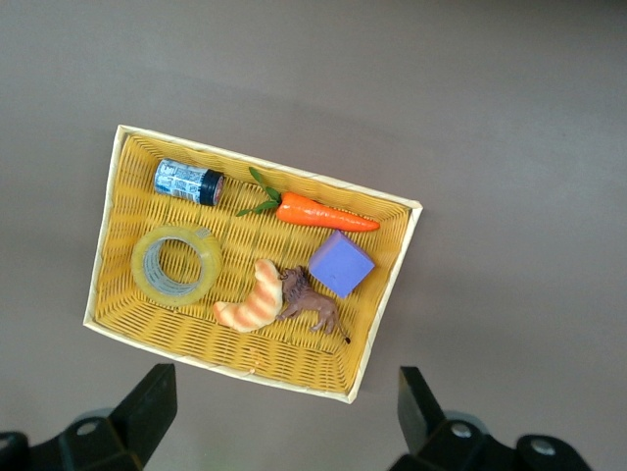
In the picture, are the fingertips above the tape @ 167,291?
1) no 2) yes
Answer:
1) no
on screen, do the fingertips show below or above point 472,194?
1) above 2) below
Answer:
2) below
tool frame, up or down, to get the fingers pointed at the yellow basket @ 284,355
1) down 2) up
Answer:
1) down
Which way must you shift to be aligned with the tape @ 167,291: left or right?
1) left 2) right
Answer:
1) left
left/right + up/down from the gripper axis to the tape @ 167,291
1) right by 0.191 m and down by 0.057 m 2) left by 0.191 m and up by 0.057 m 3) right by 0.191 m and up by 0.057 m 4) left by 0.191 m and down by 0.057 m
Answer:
4) left by 0.191 m and down by 0.057 m
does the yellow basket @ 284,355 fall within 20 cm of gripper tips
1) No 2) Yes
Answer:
1) No
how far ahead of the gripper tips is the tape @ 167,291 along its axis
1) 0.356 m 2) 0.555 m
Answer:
1) 0.356 m
